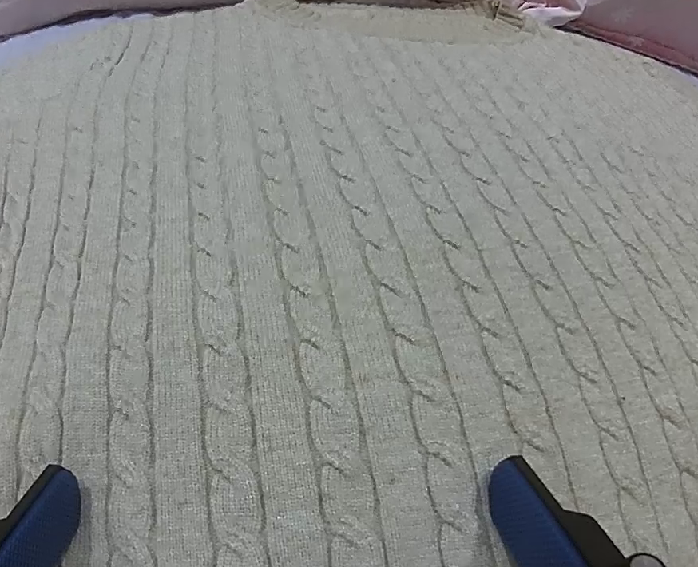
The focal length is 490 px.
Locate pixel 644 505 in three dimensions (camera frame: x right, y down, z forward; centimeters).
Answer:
(8.2, 5.6, 10.5)

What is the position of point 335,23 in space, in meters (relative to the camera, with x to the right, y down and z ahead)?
(-0.004, -0.168, 0.288)

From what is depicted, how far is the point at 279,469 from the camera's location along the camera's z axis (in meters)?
0.106

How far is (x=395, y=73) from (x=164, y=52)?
12.8 cm

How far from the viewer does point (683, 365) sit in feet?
0.444

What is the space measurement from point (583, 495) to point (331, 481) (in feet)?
0.213

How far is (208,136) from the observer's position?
18.6 cm

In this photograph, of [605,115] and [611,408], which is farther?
[605,115]

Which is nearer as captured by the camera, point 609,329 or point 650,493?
point 650,493

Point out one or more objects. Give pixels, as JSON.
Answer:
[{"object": "beige cable-knit sweater", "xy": [327, 287]}]

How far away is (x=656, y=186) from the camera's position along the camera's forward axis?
20.5 cm

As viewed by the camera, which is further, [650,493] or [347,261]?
[347,261]

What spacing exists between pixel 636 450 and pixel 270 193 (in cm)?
14.1

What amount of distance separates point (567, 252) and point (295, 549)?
13.0 centimetres

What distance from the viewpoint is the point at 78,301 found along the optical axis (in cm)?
12.9

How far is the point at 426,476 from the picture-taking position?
10.8 cm

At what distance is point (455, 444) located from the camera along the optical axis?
0.114m

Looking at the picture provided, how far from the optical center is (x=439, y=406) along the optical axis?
120 mm
